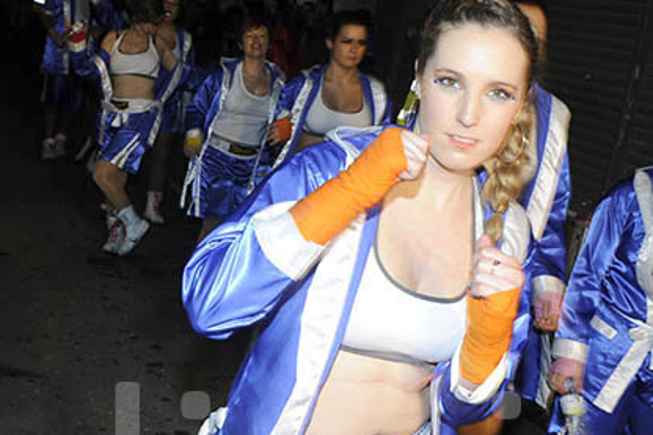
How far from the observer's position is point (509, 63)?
2.36 metres

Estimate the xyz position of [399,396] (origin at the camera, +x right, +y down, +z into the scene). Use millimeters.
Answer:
(176, 432, 2498)

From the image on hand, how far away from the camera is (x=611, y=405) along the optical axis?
4.25m

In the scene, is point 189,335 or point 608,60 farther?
point 608,60

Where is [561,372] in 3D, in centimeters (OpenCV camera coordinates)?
(96, 63, 422)

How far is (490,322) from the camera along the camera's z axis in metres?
2.34

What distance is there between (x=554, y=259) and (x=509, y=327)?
176 cm

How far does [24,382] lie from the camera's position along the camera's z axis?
5.75 metres

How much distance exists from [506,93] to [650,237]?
2.10 metres

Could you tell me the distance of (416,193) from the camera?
2503 millimetres

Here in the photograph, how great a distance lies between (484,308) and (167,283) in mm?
6200

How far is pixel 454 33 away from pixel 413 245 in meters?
0.50

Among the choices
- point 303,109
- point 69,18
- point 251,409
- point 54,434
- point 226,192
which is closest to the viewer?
point 251,409

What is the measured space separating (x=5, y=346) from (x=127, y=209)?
2.72 meters

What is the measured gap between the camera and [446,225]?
254cm

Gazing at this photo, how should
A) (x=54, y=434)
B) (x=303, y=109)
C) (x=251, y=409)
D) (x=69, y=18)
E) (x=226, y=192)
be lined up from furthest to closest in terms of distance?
(x=69, y=18) > (x=226, y=192) > (x=303, y=109) > (x=54, y=434) > (x=251, y=409)

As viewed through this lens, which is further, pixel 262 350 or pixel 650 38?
pixel 650 38

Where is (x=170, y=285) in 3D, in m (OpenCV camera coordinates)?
(-1.25, 0.54, 8.30)

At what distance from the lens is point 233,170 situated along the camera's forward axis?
8.34 metres

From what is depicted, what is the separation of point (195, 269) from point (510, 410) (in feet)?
10.9

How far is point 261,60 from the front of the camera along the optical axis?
27.6 feet

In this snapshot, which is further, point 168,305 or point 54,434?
point 168,305

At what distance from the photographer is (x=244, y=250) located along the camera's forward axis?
216 centimetres
